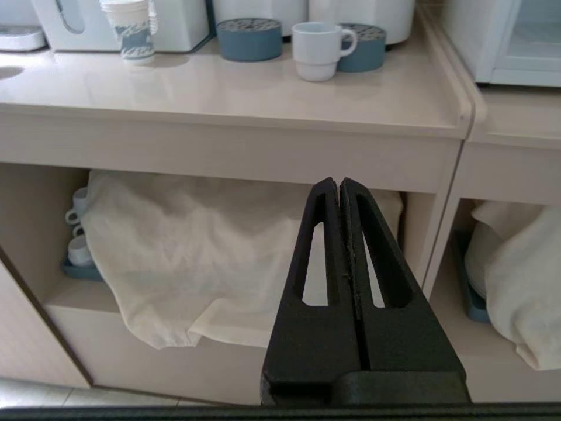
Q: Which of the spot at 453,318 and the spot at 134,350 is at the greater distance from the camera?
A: the spot at 134,350
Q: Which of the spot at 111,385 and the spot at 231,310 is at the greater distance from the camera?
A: the spot at 111,385
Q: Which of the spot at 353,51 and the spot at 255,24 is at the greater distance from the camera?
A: the spot at 255,24
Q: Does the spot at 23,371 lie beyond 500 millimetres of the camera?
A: yep
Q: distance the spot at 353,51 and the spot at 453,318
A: 595 millimetres
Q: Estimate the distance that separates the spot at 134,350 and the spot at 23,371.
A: 418 millimetres
